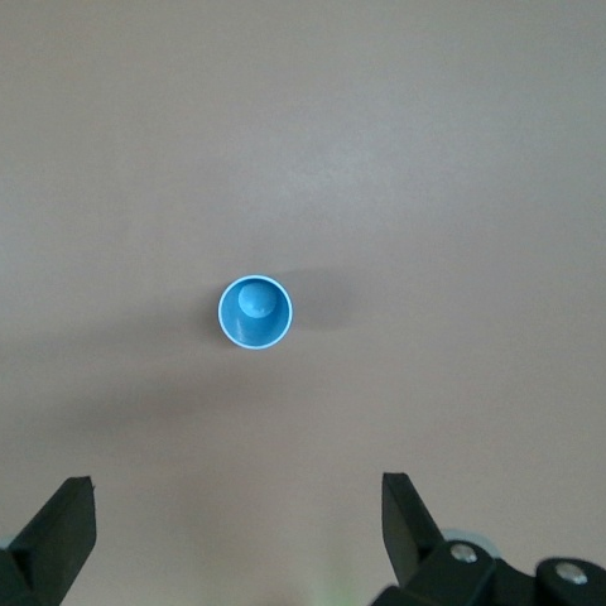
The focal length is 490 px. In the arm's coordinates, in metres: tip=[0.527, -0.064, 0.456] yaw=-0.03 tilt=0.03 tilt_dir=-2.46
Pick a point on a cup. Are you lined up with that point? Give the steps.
Cup: pixel (255, 312)
Where the gripper would land: (267, 303)
Offset right in the image ~ -0.015 m
Offset up in the image ~ -0.011 m
Image right, in the arm's axes = (cos(yaw), sin(yaw)) = (cos(-0.03), sin(-0.03)) = (1.000, -0.030)
Image up, in the arm's axes = (-sin(yaw), cos(yaw)) = (0.030, 1.000)
Move = offset right * image right + offset up * image up = -0.015 * (1.000, -0.030) + (-0.011) * (0.030, 1.000) = (-0.015, -0.011) m
New position = tip + move = (0.527, -0.064) + (-0.015, -0.011) = (0.512, -0.075) m
Distance to move = sqrt((-0.015)**2 + (-0.011)**2) = 0.019 m
Lined up (within 0.02 m)? 0.019 < 0.02, so yes
